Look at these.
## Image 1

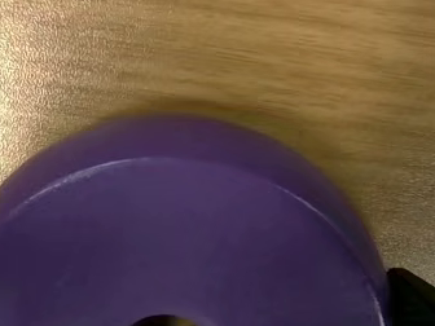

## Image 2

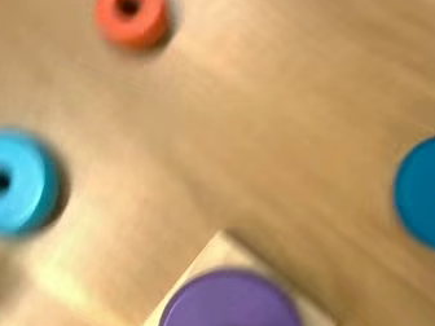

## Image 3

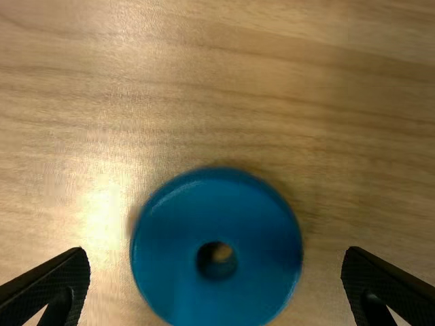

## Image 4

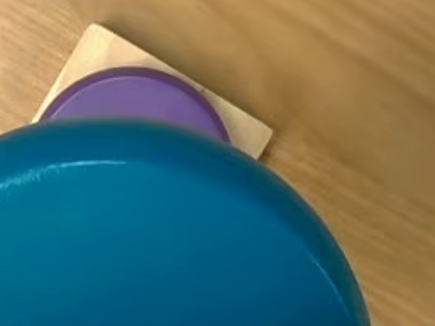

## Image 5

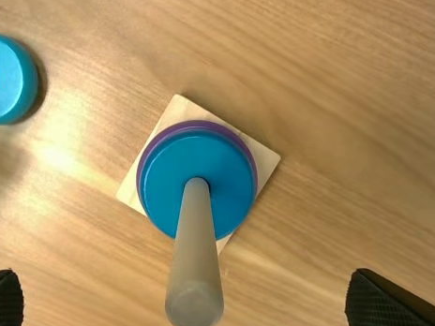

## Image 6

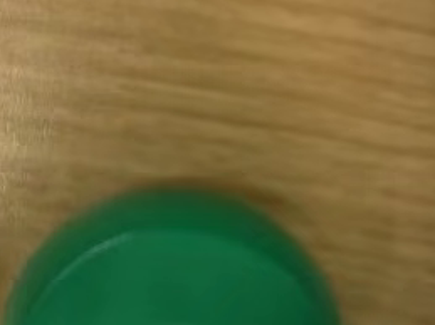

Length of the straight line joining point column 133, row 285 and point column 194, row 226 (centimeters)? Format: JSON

{"result_cm": 1.3}

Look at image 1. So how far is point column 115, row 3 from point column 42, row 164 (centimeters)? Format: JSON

{"result_cm": 3.1}

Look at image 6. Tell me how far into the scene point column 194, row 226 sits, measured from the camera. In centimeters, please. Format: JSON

{"result_cm": 10.1}

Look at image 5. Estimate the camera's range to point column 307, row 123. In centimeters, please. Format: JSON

{"result_cm": 26.8}

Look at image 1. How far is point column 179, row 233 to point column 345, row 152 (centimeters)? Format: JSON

{"result_cm": 3.9}

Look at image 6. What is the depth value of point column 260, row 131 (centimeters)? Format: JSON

{"result_cm": 11.9}

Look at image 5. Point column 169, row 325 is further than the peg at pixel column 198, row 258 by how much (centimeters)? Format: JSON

{"result_cm": 18.2}

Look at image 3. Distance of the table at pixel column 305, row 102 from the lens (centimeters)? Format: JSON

{"result_cm": 10.6}

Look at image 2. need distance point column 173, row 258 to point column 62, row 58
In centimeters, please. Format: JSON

{"result_cm": 14.0}

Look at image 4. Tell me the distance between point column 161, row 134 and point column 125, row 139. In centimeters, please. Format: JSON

{"result_cm": 0.4}

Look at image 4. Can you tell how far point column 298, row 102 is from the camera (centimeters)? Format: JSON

{"result_cm": 28.4}

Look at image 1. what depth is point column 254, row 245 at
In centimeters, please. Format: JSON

{"result_cm": 7.6}

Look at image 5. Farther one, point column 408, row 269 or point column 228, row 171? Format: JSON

{"result": "point column 408, row 269"}

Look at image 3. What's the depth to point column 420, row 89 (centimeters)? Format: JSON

{"result_cm": 10.4}

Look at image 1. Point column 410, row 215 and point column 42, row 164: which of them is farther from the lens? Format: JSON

{"result": "point column 410, row 215"}

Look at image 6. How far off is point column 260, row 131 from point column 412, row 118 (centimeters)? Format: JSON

{"result_cm": 2.7}

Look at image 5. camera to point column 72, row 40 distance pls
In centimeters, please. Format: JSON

{"result_cm": 24.8}

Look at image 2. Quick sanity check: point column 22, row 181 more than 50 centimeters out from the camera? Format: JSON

{"result": false}

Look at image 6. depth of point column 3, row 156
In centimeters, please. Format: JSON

{"result_cm": 11.4}

